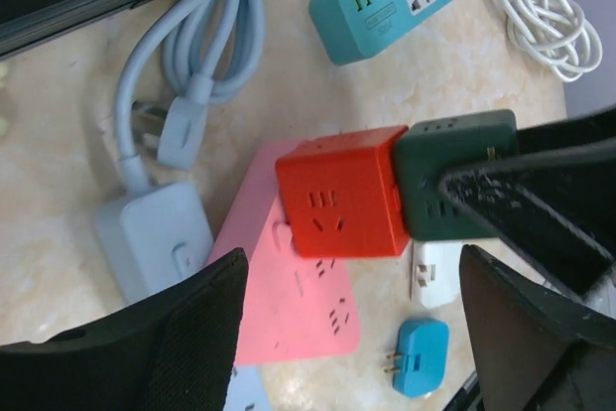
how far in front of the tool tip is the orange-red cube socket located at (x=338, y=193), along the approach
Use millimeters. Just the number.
57

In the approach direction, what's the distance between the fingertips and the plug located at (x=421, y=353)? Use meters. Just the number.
0.058

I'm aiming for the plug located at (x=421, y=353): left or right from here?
right

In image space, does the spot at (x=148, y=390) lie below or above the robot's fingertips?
Below

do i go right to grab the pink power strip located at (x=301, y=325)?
No

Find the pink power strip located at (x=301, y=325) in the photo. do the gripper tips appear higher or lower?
Higher

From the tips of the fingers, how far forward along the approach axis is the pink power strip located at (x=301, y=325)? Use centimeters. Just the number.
2.1

